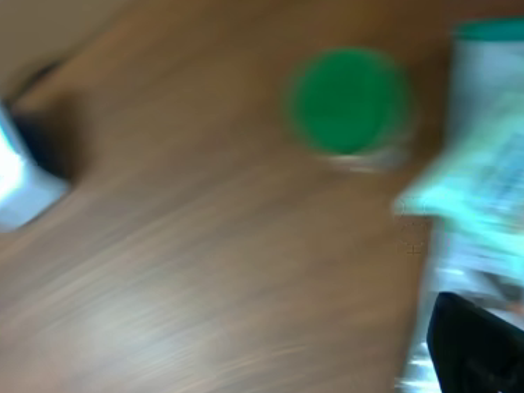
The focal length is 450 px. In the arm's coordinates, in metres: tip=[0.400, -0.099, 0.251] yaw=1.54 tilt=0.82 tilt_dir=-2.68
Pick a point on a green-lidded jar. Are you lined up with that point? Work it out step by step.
Green-lidded jar: pixel (350, 98)
Spot straight below the gripper: (379, 286)
Gap right in the image ≈ 0.005 m (measured in the arm's xy plane; from this camera angle, the point appears left of the landing spot)
Gap up in the image ≈ 0.111 m
Image right, in the arm's axes = (cos(yaw), sin(yaw)) = (cos(1.54), sin(1.54)) = (0.031, 1.000)
Image up, in the arm's axes = (-sin(yaw), cos(yaw)) = (-1.000, 0.031)
Move = gap right × image right + gap up × image up = 0.005 × (0.031, 1.000) + 0.111 × (-1.000, 0.031) = (-0.111, 0.008) m
Target = tip + move = (0.400, -0.099) + (-0.111, 0.008) = (0.289, -0.091) m
Length of the move = √((-0.111)² + 0.008²) = 0.111 m
Lined up (within 0.02 m)? 0.111 ≥ 0.02, so no
